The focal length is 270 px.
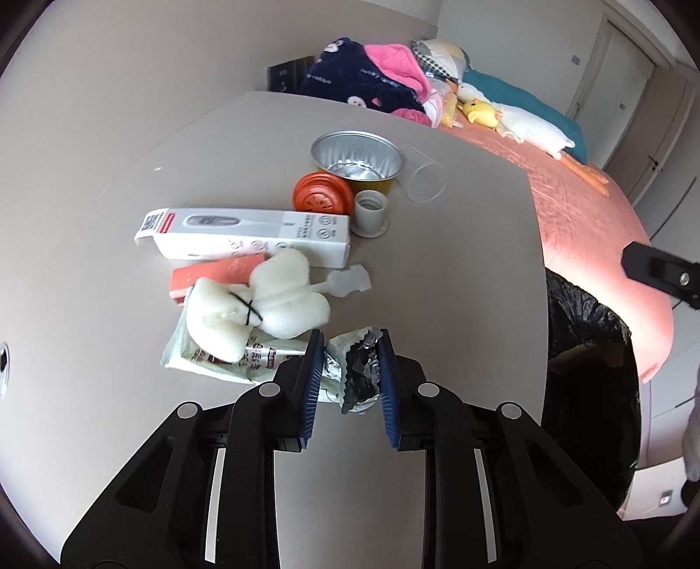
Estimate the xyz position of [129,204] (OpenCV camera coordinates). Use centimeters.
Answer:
(-23.0, -7.7, 20.2)

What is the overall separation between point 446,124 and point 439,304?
1.16 m

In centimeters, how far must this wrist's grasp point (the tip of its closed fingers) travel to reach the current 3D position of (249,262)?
8.2

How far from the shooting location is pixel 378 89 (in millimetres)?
439

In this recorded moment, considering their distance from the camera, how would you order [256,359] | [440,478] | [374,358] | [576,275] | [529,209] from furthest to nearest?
1. [576,275]
2. [529,209]
3. [256,359]
4. [374,358]
5. [440,478]

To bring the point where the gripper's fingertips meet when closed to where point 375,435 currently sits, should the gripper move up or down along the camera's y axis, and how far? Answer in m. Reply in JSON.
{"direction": "down", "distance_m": 0.051}

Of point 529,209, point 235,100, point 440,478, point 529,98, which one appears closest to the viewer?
point 440,478

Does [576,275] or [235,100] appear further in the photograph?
[576,275]

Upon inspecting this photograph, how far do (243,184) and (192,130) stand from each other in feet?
0.61

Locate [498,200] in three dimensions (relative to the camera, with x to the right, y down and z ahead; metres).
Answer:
(0.167, -0.088, 0.264)

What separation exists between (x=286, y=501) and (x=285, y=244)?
15.2cm

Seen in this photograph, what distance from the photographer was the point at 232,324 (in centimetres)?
11.9

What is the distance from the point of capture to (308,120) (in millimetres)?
315

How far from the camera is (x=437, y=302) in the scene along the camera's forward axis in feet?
0.59

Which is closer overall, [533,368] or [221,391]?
[221,391]

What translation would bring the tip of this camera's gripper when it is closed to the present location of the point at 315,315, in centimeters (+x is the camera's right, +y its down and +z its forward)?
(-1.9, -1.5, 0.9)

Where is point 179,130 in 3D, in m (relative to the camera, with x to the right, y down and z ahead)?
(-0.252, -0.217, 0.291)

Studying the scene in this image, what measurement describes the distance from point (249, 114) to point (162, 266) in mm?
275

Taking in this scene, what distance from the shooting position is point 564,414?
0.37 metres

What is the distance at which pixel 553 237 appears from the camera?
705mm

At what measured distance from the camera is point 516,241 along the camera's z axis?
23.0 cm

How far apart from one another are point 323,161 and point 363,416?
8.45 inches

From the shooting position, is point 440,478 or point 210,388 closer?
point 440,478

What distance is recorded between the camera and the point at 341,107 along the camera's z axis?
35.3 cm

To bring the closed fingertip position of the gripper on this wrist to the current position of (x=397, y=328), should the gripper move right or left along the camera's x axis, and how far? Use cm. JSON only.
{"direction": "right", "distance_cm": 2.9}

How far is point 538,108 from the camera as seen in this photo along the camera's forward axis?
1.18m

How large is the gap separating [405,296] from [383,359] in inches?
3.52
